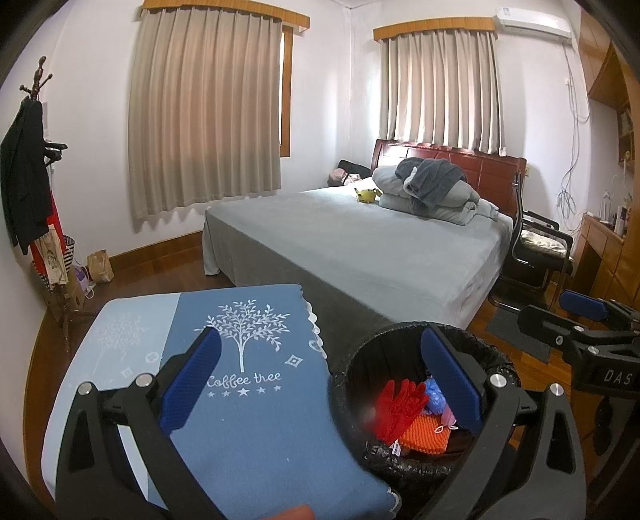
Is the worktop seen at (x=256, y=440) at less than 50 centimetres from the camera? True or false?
True.
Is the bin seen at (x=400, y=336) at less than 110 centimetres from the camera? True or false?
True.
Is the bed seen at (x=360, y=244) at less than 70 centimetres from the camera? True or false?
False.
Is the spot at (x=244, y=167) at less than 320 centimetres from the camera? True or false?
True.
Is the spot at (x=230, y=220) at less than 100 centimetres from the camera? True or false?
False.
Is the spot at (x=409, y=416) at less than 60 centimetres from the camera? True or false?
True.
